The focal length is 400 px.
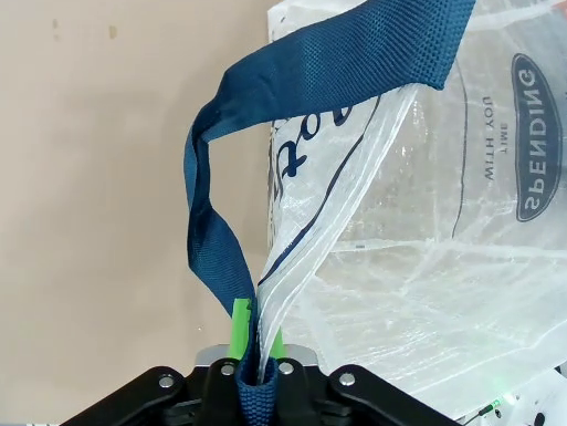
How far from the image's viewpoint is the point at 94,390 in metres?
0.355

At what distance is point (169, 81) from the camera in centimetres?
33.1

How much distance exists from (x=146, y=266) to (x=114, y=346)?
0.302 feet

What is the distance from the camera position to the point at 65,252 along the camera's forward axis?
0.327 meters

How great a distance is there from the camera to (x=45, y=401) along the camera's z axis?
340 millimetres

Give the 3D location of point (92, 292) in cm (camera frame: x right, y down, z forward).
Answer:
(-17.8, 7.5, 34.1)

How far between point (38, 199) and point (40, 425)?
256mm

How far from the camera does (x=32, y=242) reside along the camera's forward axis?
1.035 feet

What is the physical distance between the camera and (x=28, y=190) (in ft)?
1.008

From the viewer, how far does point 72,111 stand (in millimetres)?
309

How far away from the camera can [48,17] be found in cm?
28.5

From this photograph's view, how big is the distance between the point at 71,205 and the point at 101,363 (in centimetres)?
16.2

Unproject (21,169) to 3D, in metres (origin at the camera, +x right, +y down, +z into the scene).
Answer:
(-0.232, -0.038, 0.302)

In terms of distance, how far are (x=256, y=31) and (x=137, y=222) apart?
20.8cm
